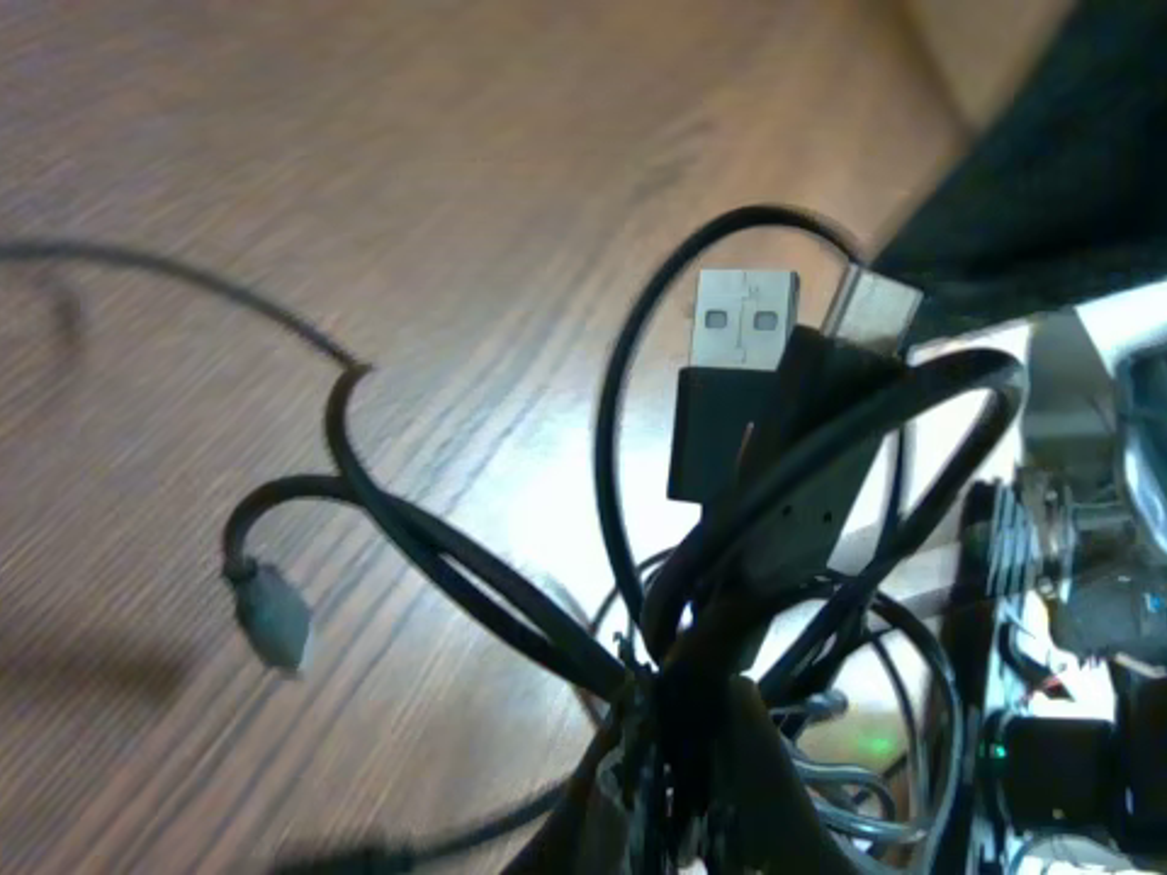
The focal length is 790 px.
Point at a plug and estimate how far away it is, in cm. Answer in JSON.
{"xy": [273, 611], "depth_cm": 20.7}
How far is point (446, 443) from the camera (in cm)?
25.6
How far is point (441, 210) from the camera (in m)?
0.272
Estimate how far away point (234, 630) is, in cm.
19.9
